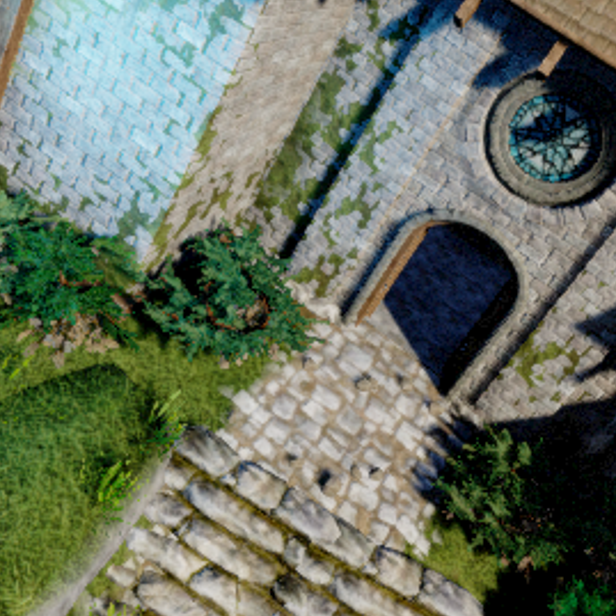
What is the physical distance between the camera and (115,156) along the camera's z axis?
942 cm

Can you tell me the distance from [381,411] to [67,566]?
5.01m

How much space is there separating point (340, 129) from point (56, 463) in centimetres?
602

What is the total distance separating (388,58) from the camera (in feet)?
34.1

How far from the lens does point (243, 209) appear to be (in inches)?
487

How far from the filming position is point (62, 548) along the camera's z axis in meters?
8.06

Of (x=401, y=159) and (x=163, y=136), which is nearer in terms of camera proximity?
(x=163, y=136)

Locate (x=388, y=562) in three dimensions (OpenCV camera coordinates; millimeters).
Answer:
(1083, 3125, 9935)

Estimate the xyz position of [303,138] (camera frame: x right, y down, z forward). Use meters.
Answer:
(-0.05, -2.76, 11.53)

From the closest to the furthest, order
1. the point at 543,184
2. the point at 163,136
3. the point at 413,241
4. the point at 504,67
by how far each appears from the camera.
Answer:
the point at 163,136, the point at 504,67, the point at 543,184, the point at 413,241

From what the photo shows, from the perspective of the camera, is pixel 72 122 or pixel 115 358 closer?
pixel 72 122

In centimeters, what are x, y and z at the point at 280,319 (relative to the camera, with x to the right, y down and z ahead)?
(-34, 8, 1073)

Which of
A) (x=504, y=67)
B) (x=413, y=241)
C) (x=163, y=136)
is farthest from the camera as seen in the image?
(x=413, y=241)

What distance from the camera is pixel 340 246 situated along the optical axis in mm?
11845

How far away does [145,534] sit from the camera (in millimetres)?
9469

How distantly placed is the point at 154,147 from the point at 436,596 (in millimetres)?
6661

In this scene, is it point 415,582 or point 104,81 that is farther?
point 415,582

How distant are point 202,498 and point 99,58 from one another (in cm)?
552

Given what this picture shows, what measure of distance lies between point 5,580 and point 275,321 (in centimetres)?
440

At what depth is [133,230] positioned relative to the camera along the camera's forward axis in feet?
32.1

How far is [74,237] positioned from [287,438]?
389 cm

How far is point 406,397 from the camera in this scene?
11.9 metres

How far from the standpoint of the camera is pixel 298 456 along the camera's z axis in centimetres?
1041
